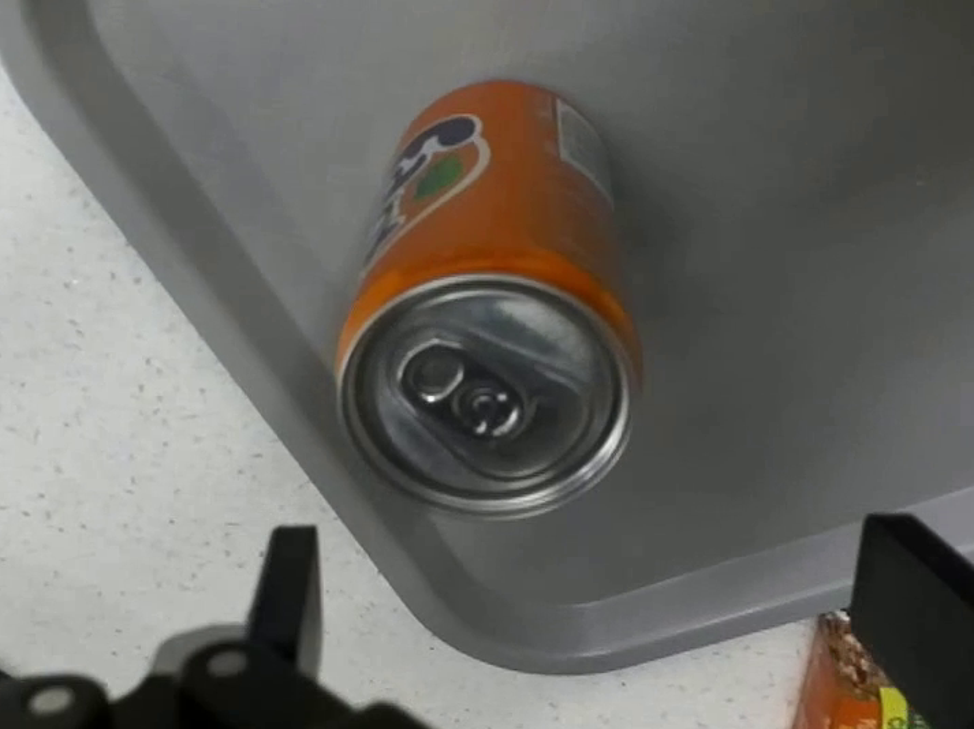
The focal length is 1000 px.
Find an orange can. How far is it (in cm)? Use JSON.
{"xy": [485, 344], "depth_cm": 17.1}
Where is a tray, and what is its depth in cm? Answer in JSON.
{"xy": [941, 153], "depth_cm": 24.7}
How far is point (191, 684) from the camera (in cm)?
10.8
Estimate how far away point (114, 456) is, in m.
0.34
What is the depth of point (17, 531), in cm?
36.0
